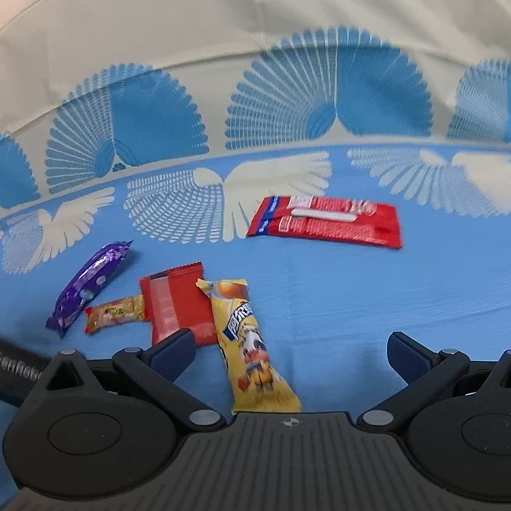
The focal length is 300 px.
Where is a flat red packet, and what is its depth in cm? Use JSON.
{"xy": [326, 224], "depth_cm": 26.2}
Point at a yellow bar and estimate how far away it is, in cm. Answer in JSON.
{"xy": [252, 342], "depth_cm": 16.2}
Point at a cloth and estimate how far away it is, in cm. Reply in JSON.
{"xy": [452, 295], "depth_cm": 19.9}
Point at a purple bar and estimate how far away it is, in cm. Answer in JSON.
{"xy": [90, 283], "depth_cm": 22.1}
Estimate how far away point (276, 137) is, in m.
0.350
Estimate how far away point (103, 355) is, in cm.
18.3
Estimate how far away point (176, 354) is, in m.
0.110
